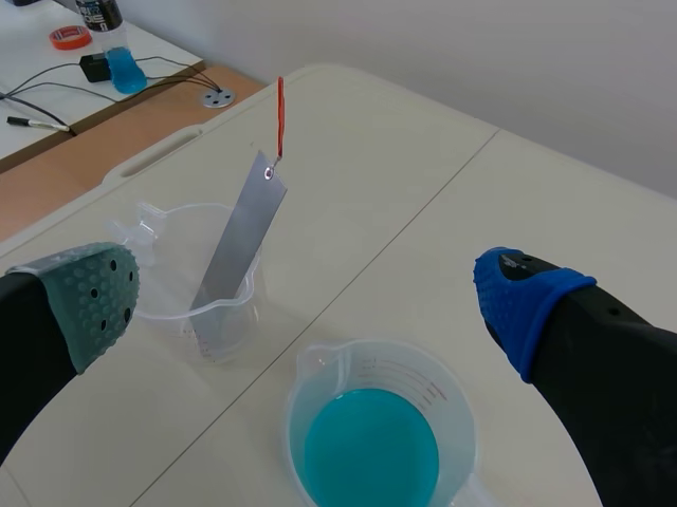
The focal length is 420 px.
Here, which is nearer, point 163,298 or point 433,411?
point 433,411

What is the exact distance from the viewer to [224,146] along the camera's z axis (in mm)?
454

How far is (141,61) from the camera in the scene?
0.978 meters

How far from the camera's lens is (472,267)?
1.165 ft

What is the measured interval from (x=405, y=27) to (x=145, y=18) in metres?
0.808

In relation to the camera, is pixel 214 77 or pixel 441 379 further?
pixel 214 77

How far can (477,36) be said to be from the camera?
0.562 meters

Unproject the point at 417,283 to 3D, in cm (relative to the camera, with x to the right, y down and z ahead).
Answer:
(6.0, 2.7, 34.5)

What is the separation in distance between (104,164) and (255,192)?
65.3 cm

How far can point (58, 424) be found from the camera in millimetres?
277

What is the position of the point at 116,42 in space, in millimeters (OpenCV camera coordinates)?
(-471, -431, 843)

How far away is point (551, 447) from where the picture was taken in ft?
0.878

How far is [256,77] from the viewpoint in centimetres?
93.9

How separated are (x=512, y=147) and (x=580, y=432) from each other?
1.395ft

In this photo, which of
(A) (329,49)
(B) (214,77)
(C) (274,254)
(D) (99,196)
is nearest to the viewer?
(C) (274,254)

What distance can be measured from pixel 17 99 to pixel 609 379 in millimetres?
1085

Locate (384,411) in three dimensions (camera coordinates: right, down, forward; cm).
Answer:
(2.5, 10.1, 25.9)

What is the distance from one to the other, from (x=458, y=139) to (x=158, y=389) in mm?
381

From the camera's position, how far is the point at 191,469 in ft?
0.851

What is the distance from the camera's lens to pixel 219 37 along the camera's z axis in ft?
3.053

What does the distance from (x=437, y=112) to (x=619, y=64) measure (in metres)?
0.217

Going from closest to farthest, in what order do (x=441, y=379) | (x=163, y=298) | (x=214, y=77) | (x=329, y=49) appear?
1. (x=441, y=379)
2. (x=163, y=298)
3. (x=329, y=49)
4. (x=214, y=77)

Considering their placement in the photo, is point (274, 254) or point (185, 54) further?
point (185, 54)
